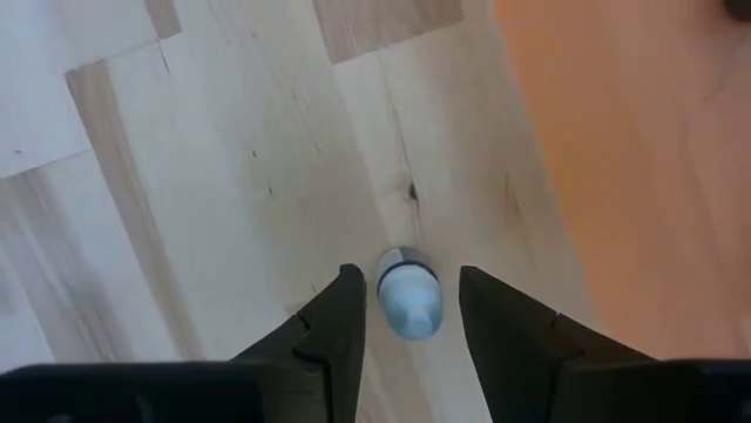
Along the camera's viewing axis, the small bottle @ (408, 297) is 106 millimetres out.
